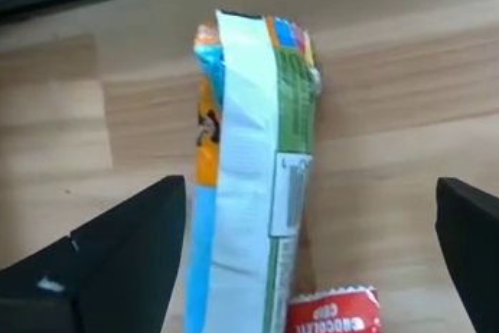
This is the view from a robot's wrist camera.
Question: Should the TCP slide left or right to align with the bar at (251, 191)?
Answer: I'm going with left.

